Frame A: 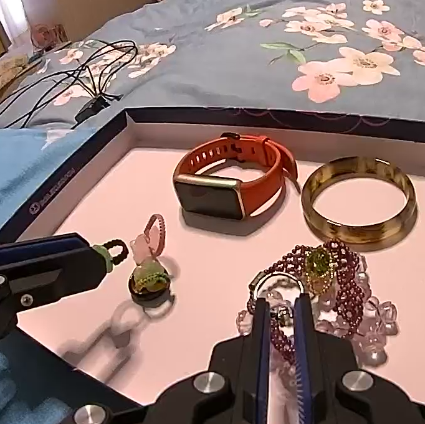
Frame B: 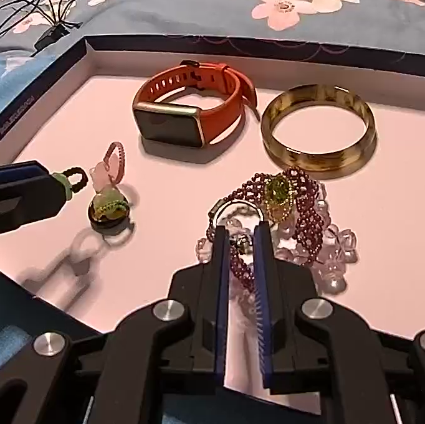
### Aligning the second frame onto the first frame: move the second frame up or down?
down

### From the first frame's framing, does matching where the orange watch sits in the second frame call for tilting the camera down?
yes

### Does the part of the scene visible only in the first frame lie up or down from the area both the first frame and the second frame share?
up

